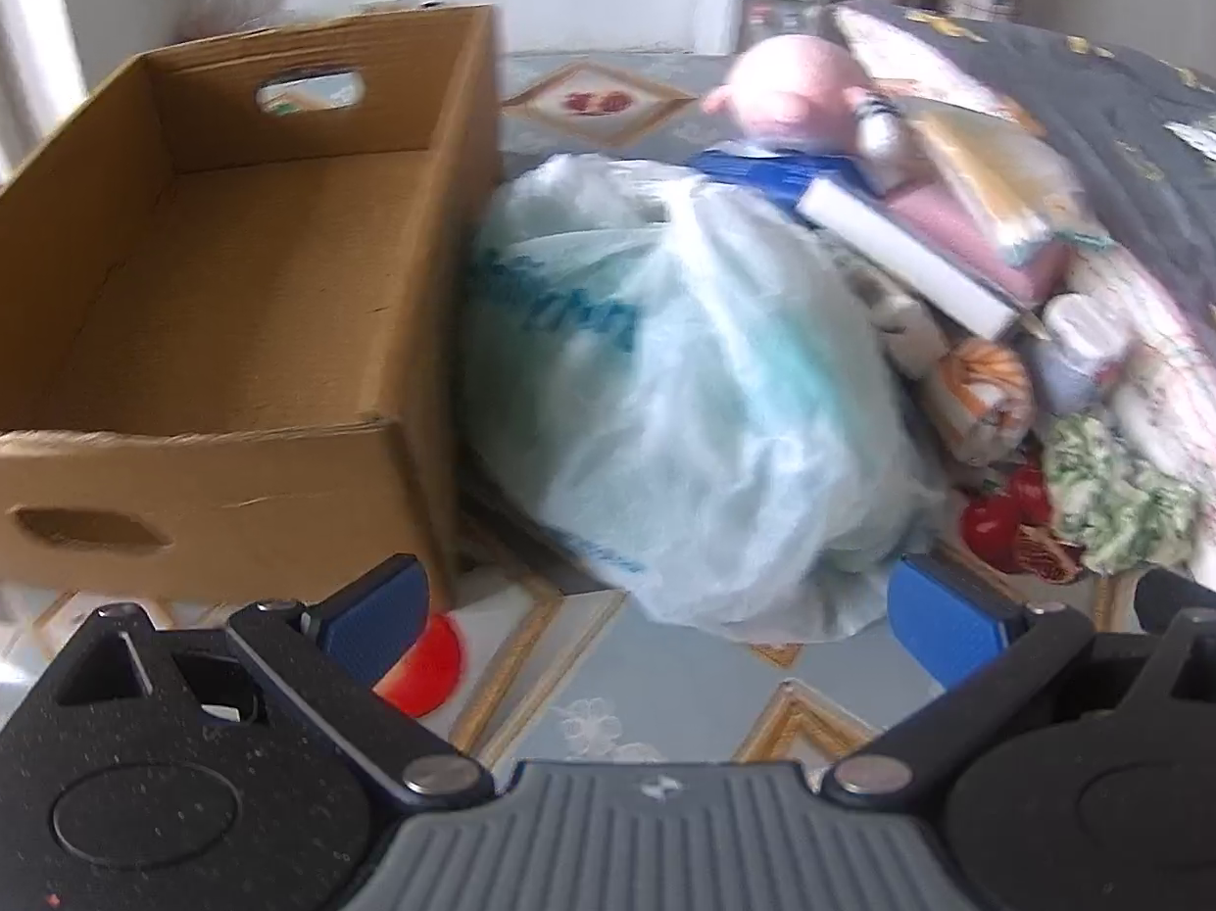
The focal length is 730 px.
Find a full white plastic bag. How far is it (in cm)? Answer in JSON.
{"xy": [692, 390], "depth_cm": 23.1}
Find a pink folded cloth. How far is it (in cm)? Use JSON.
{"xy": [970, 239], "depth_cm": 37.1}
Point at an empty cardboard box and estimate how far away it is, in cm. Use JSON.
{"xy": [192, 311], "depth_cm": 38.1}
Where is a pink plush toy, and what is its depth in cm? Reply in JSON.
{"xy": [800, 101], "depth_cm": 37.3}
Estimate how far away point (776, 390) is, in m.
0.228
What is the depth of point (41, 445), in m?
0.170
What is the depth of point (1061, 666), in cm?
7.6
